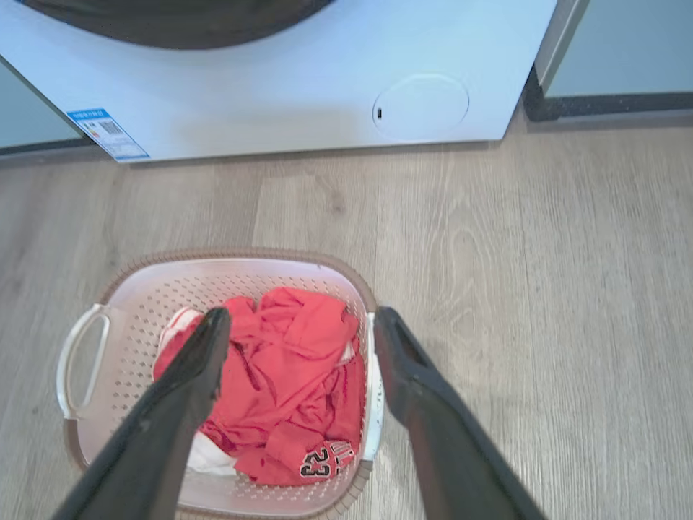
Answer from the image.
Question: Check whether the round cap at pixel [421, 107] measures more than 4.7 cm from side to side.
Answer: Yes

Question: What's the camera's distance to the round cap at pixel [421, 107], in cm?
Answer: 43 cm

